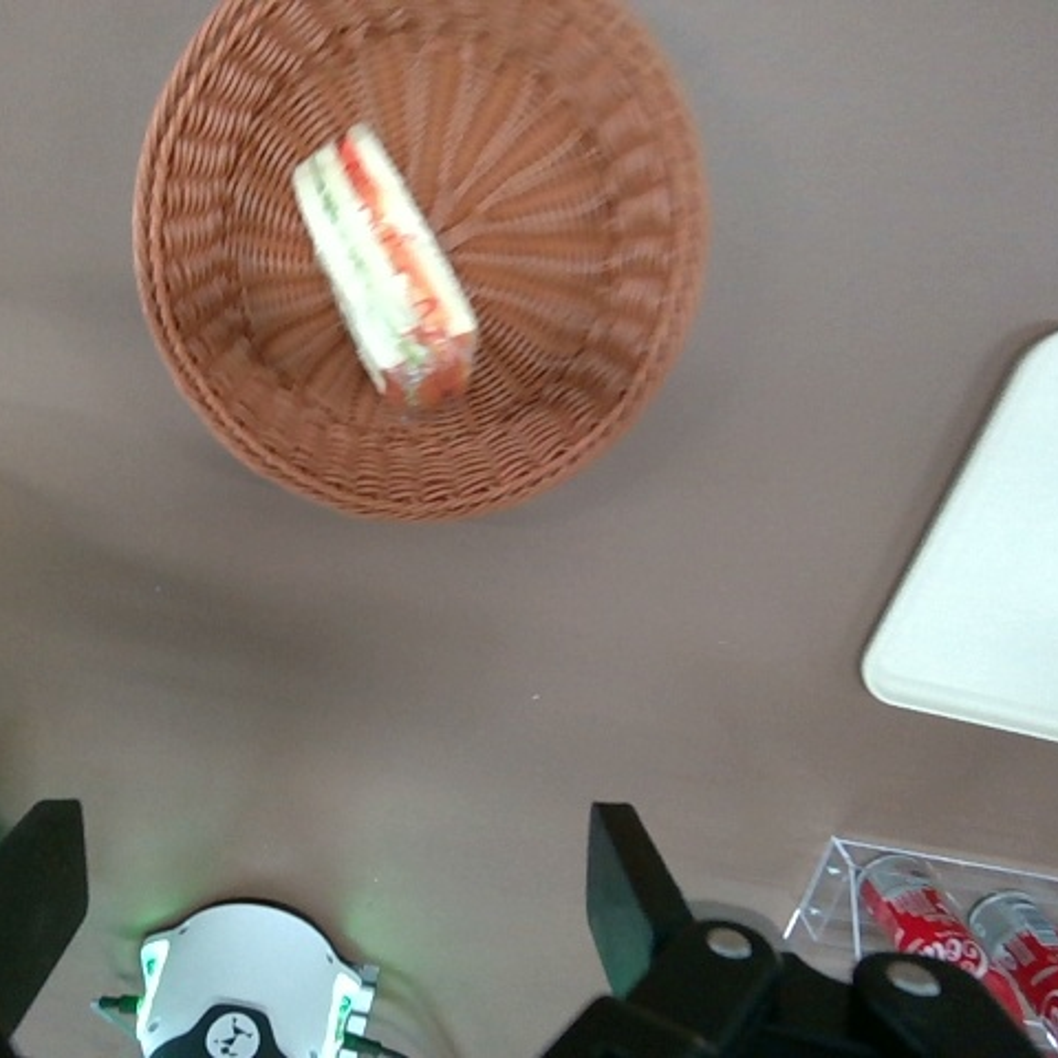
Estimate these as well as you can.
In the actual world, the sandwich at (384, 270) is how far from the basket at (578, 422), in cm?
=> Roughly 14.8 centimetres.
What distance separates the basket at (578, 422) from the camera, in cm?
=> Roughly 48.3 centimetres.
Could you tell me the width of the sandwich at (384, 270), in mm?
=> Roughly 54 millimetres.
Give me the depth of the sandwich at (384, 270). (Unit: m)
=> Roughly 0.401 metres.
